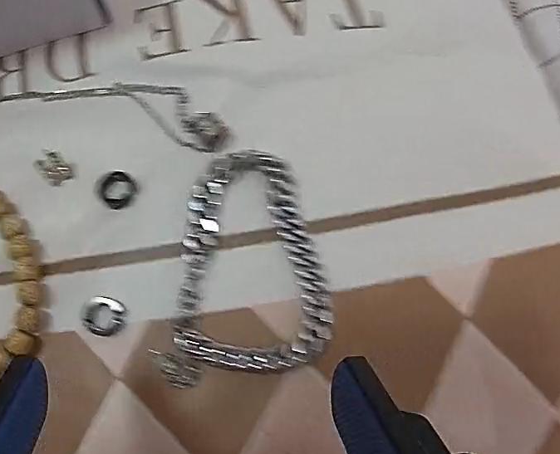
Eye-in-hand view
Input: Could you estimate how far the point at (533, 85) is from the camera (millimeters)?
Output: 191 millimeters.
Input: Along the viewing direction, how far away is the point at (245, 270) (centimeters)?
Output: 17.1 centimeters.
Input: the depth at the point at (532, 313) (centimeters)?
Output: 17.0 centimeters.
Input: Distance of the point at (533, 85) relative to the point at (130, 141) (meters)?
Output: 0.165 meters.
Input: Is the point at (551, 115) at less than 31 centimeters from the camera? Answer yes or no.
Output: Yes.
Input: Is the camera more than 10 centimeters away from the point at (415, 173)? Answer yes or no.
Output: Yes.
